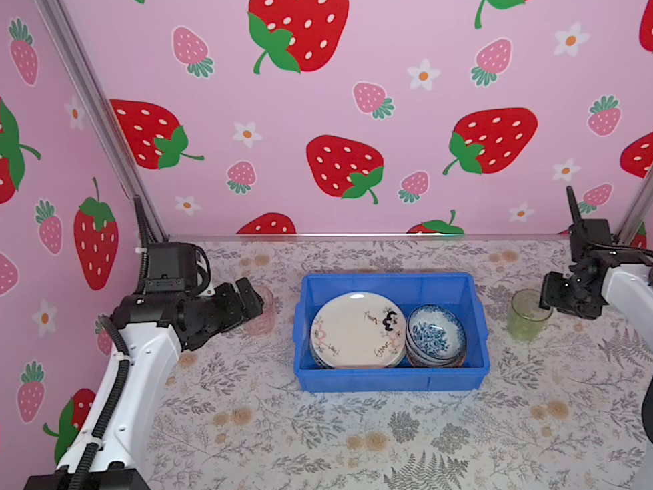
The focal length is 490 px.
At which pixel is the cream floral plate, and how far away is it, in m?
(351, 330), 1.022 m
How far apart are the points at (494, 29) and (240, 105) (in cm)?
51.7
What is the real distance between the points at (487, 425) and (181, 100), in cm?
87.9
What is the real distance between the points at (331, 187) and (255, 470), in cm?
64.9
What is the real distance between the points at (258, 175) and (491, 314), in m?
0.626
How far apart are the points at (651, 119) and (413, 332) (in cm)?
68.0
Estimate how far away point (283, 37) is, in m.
0.899
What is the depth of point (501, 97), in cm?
99.2
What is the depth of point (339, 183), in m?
1.165
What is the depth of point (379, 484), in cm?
86.1
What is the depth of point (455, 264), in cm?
119.2
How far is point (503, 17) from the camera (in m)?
0.876
